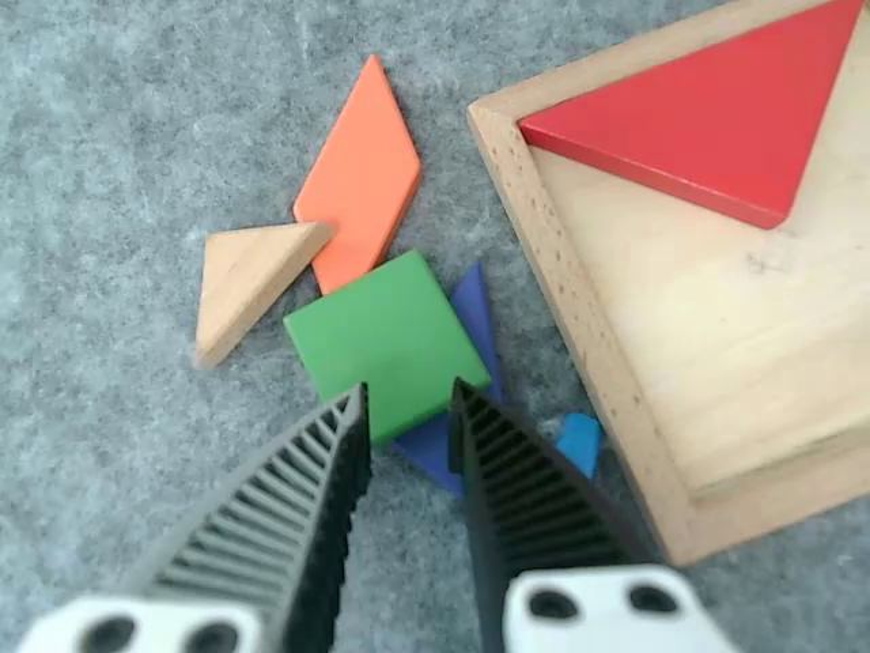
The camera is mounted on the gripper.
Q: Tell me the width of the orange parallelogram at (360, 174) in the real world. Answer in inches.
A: 1.1
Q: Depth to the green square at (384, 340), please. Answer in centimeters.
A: 13.7
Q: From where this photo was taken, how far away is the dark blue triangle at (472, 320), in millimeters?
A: 147
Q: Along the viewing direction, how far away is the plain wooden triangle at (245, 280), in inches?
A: 6.0
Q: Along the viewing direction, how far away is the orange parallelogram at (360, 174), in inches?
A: 6.2
